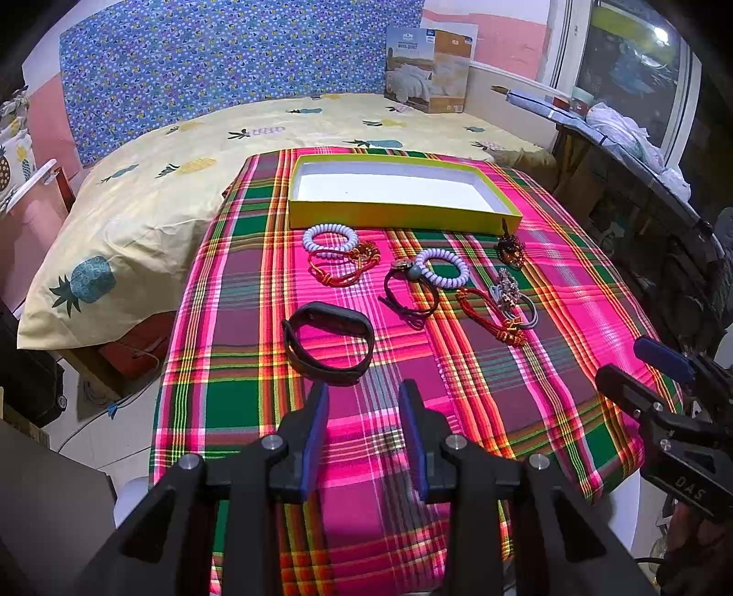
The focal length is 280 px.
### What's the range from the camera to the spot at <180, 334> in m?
0.189

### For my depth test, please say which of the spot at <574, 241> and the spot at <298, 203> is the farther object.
spot at <574, 241>

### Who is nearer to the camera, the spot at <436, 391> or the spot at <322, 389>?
spot at <322, 389>

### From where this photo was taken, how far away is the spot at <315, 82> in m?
1.103

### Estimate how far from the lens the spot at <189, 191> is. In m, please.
0.470

